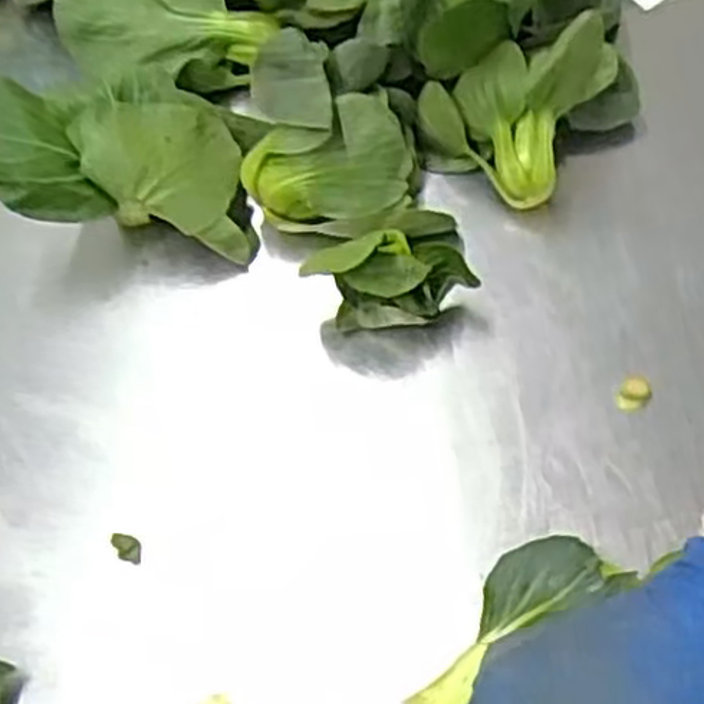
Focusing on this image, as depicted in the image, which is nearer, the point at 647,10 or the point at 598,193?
the point at 598,193

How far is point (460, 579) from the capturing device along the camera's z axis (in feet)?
1.461

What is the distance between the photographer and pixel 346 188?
517mm

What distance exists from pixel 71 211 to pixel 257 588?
8.55 inches

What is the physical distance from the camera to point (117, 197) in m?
0.521

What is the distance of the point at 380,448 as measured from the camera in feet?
1.589

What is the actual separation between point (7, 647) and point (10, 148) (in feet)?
0.789

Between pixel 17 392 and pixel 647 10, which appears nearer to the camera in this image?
pixel 17 392

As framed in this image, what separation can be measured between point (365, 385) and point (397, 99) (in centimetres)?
15.8

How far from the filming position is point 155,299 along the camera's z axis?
543 millimetres

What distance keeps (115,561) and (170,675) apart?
61 mm

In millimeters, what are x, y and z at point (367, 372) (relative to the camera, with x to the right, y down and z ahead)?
(8, 11, 513)

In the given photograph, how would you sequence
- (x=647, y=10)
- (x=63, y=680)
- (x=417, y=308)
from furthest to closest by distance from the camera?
(x=647, y=10) > (x=417, y=308) > (x=63, y=680)

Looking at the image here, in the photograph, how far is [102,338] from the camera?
529mm

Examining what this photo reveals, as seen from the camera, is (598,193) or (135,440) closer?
(135,440)

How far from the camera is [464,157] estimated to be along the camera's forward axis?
1.816ft

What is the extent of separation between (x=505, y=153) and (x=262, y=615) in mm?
271

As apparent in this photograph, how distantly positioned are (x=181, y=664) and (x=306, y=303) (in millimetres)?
201

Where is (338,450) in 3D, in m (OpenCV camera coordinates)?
(-0.007, 0.049, 0.488)

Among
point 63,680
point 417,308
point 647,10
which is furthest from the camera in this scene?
point 647,10

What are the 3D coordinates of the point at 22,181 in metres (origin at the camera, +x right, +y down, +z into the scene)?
(-0.165, -0.085, 0.506)

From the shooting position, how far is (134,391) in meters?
0.507

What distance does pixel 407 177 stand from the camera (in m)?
0.522
